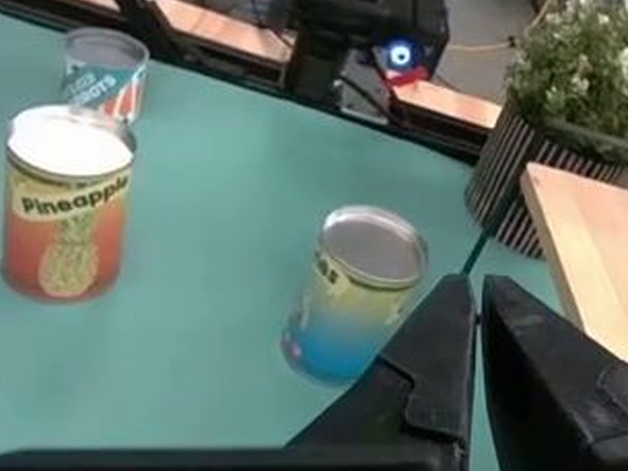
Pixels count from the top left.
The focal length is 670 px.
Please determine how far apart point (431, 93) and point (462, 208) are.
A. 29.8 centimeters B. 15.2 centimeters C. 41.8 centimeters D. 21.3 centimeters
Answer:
D
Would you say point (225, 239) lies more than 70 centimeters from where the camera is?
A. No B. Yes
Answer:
A
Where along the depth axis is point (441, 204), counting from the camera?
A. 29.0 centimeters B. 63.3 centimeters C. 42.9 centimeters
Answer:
B
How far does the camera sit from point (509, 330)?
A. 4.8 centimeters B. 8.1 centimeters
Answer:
B
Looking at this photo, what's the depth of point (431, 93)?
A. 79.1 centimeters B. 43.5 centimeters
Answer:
A
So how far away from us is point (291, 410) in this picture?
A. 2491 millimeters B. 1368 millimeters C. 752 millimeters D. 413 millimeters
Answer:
D
